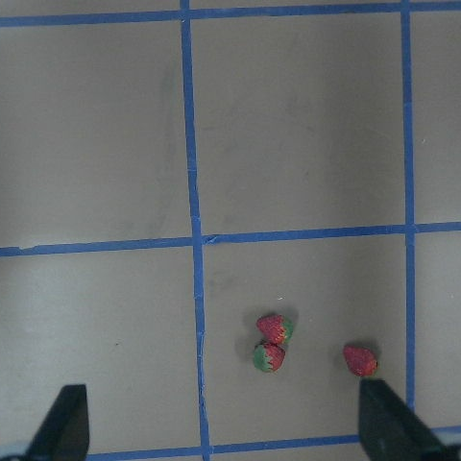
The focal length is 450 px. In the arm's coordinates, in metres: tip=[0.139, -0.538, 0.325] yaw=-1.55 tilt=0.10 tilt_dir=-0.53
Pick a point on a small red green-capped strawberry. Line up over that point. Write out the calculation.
Small red green-capped strawberry: pixel (269, 355)
Going straight down, the gripper lands at: (186, 279)
Gap right in the image ≈ 0.084 m
Gap up in the image ≈ -0.080 m
Image right, in the arm's axes = (cos(yaw), sin(yaw)) = (cos(-1.55), sin(-1.55)) = (0.021, -1.000)
Image up, in the arm's axes = (-sin(yaw), cos(yaw)) = (1.000, 0.021)
Move = gap right · image right + gap up · image up = 0.084 · (0.021, -1.000) + (-0.080) · (1.000, 0.021) = (-0.078, -0.086) m
New position = tip + move = (0.139, -0.538) + (-0.078, -0.086) = (0.061, -0.624) m
Distance to move = √((-0.078)² + (-0.086)²) = 0.116 m
Lined up before moving (within 0.02 m)? 0.116 ≥ 0.02, so no
